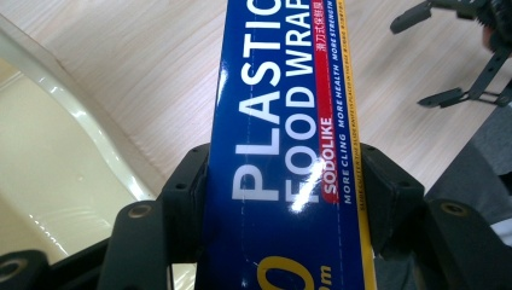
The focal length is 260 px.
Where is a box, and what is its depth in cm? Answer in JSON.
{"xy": [286, 236], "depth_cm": 7.9}
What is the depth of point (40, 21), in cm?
31.5
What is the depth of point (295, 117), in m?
0.094
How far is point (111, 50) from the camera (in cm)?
32.2
